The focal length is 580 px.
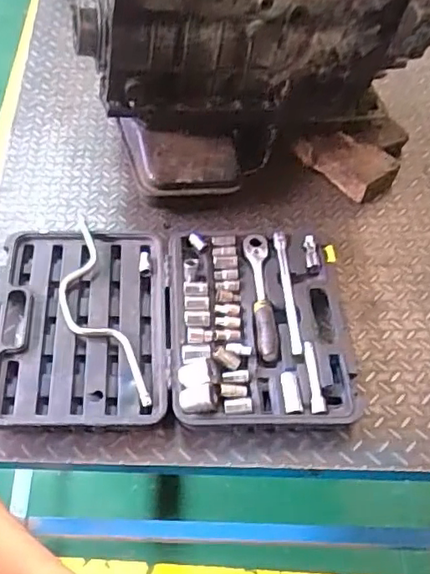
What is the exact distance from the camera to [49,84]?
1.360 m

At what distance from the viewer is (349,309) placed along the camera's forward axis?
1.016 meters

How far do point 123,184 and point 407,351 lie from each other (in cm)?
60.8

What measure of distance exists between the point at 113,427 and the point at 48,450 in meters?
0.113

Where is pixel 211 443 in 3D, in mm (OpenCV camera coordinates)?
(-6, 234, 848)

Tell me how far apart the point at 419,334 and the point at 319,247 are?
0.724 feet

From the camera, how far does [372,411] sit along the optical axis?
2.955 feet

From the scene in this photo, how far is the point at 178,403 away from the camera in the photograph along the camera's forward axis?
2.757ft

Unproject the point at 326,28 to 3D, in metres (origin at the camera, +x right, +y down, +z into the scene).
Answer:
(0.171, -0.404, 1.047)

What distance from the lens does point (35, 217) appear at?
111.4 cm

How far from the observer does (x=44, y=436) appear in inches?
32.96

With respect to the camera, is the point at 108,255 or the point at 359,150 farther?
the point at 359,150

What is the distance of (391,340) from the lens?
39.02 inches

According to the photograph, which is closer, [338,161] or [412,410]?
[412,410]

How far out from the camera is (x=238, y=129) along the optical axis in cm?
113.0

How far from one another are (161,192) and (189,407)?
433 millimetres

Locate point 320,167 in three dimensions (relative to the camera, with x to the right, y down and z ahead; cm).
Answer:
(19.2, -21.5, 118.0)

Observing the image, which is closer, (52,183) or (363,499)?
(52,183)

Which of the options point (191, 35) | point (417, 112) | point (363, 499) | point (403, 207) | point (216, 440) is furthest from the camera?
point (363, 499)

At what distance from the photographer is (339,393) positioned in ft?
2.869

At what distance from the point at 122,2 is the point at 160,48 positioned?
0.088 m

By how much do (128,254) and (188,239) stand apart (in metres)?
0.109

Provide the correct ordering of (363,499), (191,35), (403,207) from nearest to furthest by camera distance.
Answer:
(191,35) → (403,207) → (363,499)
